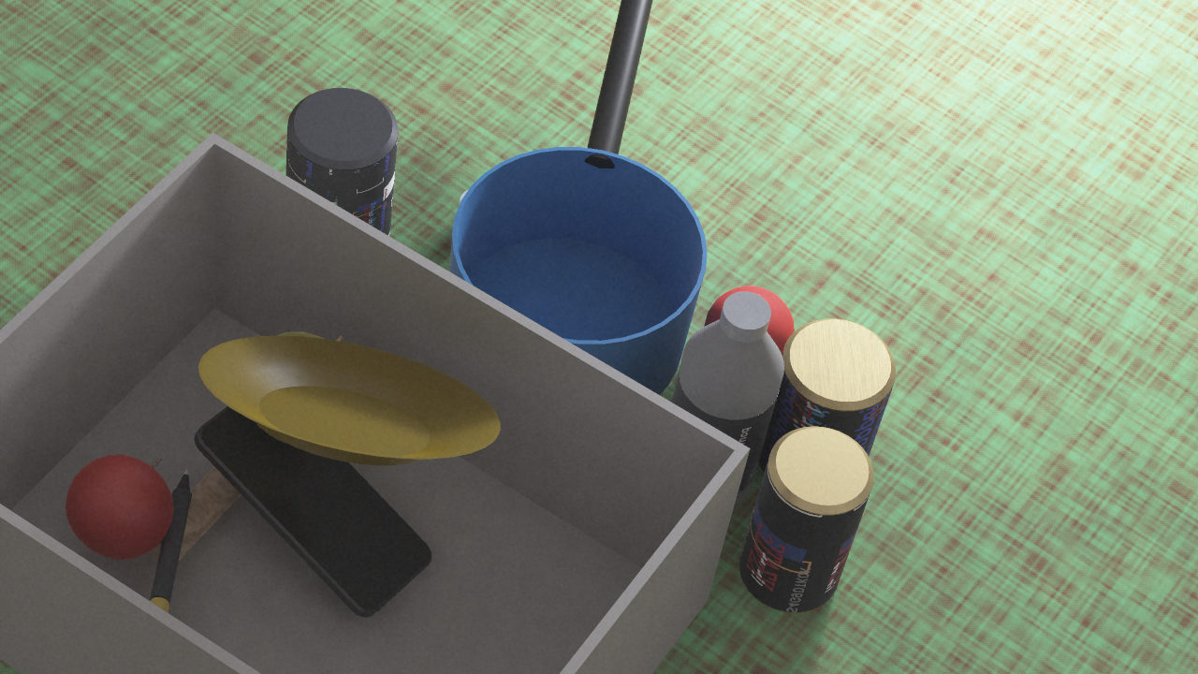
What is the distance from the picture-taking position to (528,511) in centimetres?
167.8

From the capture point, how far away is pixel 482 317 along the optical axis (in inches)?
62.11

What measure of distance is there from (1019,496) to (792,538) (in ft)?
0.72

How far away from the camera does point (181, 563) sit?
1623mm

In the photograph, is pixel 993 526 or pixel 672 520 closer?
pixel 672 520

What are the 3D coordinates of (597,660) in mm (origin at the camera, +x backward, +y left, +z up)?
(-1449, 1, -182)

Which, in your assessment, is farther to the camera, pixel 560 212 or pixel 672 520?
pixel 560 212

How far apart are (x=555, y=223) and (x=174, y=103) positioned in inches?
11.66

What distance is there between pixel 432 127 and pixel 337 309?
0.26 metres

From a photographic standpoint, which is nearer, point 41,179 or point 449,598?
point 449,598

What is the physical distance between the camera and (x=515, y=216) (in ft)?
5.87

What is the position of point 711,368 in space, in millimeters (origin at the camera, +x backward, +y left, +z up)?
(-1599, -70, -20)

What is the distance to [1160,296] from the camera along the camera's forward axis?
6.101 ft

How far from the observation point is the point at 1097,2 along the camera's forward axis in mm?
2042

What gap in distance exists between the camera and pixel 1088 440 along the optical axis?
5.811ft

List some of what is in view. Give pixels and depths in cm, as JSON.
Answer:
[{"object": "can", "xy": [832, 383], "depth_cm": 163.5}, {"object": "pot", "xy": [591, 236], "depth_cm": 181.8}]

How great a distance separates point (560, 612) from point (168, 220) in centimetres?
35.0

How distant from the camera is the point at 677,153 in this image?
6.200ft
